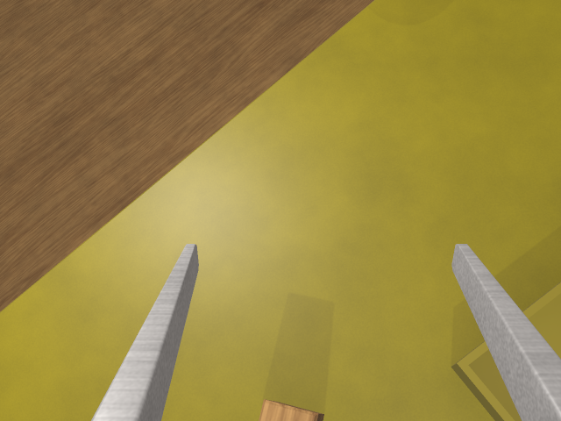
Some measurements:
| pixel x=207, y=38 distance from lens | 49.8 in |
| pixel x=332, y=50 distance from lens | 13.0 in |
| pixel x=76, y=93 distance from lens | 49.8 in |
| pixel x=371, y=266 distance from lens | 10.8 in |
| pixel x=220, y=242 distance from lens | 11.5 in |
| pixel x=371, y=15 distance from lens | 13.3 in |
